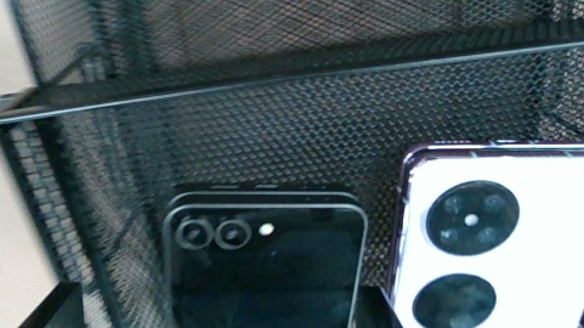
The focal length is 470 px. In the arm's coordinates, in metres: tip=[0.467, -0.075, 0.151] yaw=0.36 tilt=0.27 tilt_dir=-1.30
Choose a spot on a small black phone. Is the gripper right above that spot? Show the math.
Small black phone: at (265, 259)
Spot straight below the gripper: (226, 283)
Error right in the image ≈ 0.015 m
Error up in the image ≈ 0.011 m
Image right, in the arm's axes = (cos(yaw), sin(yaw)) = (cos(0.36), sin(0.36)) = (0.936, 0.352)
Image up, in the arm's axes = (-sin(yaw), cos(yaw)) = (-0.352, 0.936)
Move = error right × image right + error up × image up = 0.015 × (0.936, 0.352) + 0.011 × (-0.352, 0.936) = (0.010, 0.016) m
Target = tip + move = (0.467, -0.075) + (0.010, 0.016) = (0.477, -0.059) m
Distance to move = √(0.010² + 0.016²) = 0.019 m
Lined up (within 0.02 m)? 0.019 < 0.02, so yes
